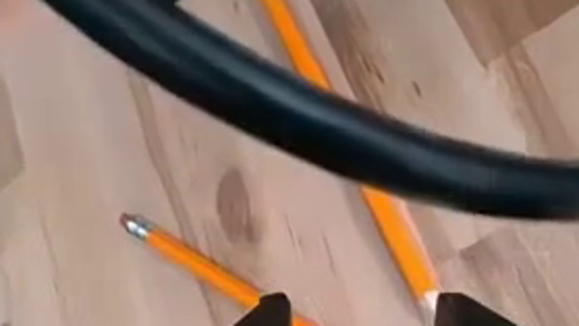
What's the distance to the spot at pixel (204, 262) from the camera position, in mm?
Around 268 millimeters.

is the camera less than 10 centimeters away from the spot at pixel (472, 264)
No.

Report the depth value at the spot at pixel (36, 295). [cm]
Around 33.3 centimeters.

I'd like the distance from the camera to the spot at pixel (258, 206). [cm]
Around 26.3 centimeters.

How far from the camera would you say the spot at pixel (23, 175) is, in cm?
Around 35.4 centimeters.

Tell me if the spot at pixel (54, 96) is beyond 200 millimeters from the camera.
Yes.

